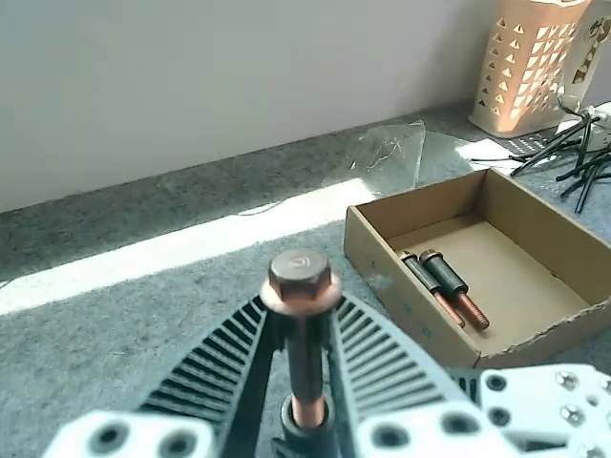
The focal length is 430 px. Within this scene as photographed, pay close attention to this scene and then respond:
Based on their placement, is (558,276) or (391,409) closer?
(391,409)

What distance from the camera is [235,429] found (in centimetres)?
8.4

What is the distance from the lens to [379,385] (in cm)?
8.6

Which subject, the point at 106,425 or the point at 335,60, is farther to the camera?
the point at 335,60

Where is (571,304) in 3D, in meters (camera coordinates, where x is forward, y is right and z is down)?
(0.330, 0.203, 0.059)

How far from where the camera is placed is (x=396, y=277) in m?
0.30

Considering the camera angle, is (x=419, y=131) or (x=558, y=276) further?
(x=419, y=131)

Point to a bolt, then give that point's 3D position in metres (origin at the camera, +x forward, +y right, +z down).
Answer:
(299, 276), at (0.101, -0.001, 0.011)

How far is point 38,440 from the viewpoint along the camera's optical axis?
24.6cm

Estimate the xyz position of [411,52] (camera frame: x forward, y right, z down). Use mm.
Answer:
(542, 134, -219)

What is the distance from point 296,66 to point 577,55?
33.6cm

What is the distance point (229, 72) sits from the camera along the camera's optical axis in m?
0.45

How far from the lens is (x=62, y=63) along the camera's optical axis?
1.227 feet

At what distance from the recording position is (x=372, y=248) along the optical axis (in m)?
0.32

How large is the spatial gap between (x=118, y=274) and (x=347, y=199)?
0.22 metres

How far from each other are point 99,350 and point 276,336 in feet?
0.76

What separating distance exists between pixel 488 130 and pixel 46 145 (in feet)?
1.65

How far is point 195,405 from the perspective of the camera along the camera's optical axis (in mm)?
85
